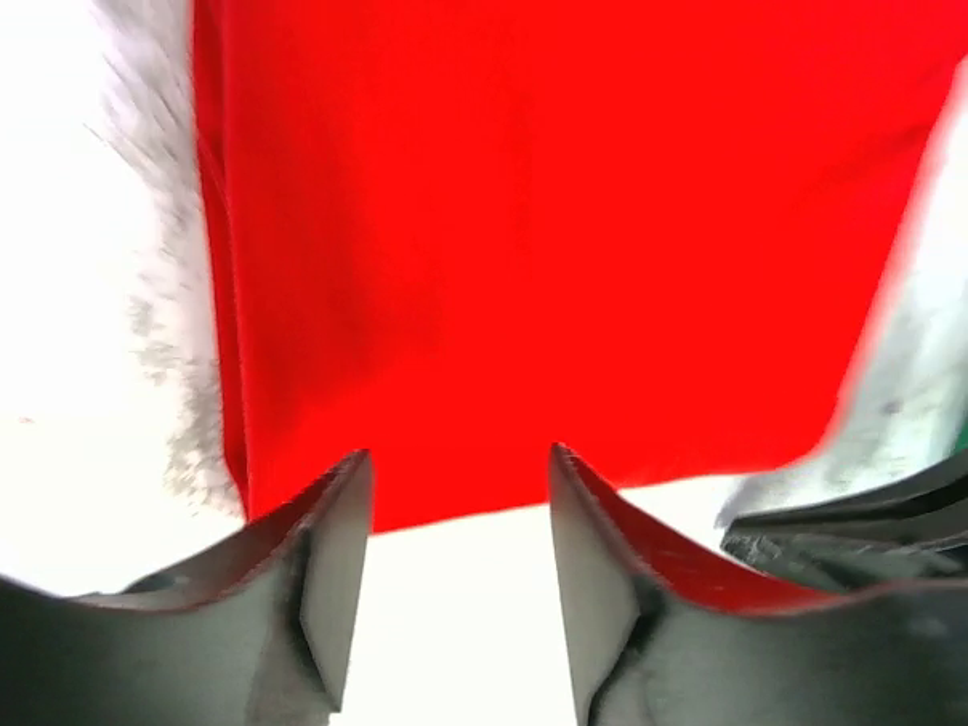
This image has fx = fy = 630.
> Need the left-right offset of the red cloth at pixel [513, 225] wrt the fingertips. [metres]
0.016 m to the right
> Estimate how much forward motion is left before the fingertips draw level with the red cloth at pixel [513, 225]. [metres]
0.070 m
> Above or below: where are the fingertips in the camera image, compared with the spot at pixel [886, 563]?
above
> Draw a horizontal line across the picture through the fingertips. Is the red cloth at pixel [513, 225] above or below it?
above
